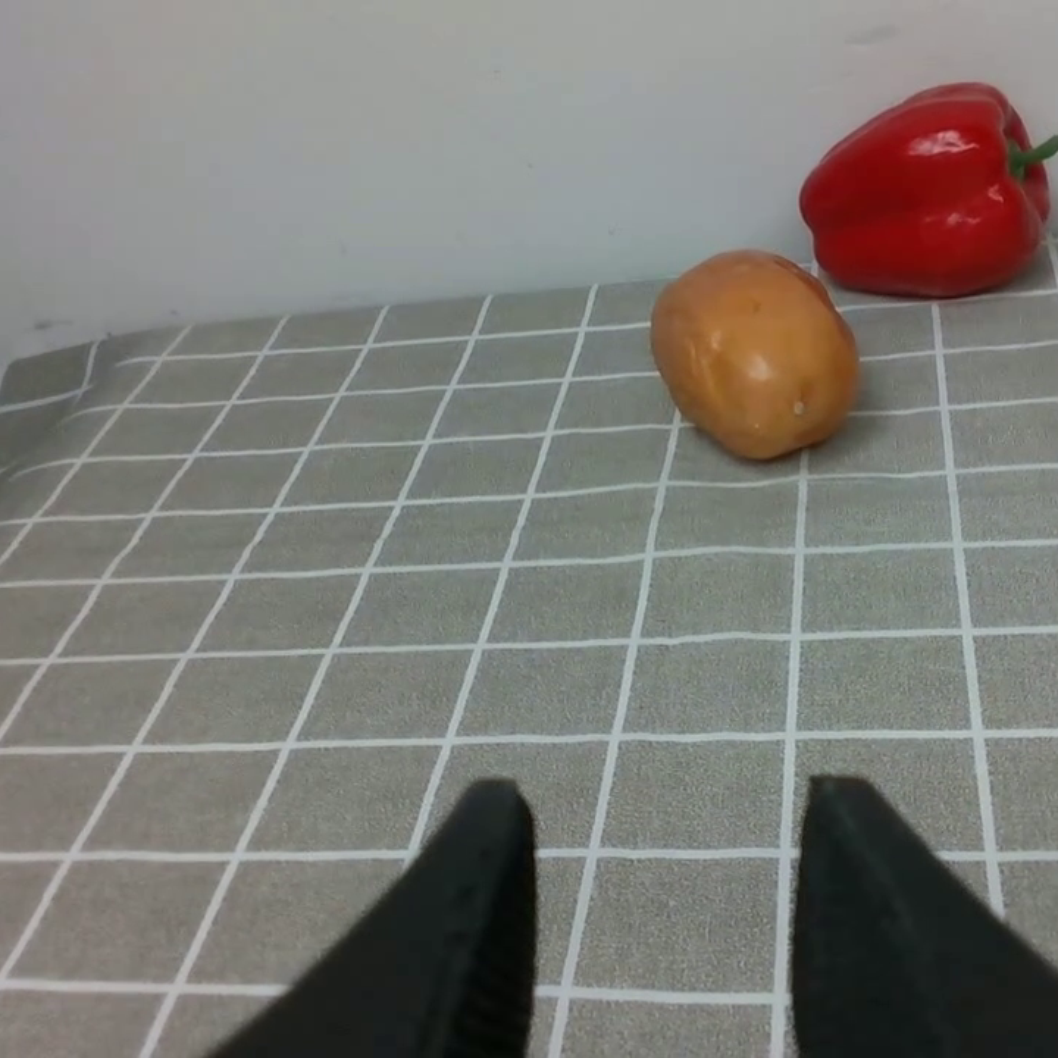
What would you say the width of the potato at [753, 340] is? In cm, please.
=> 6.0 cm
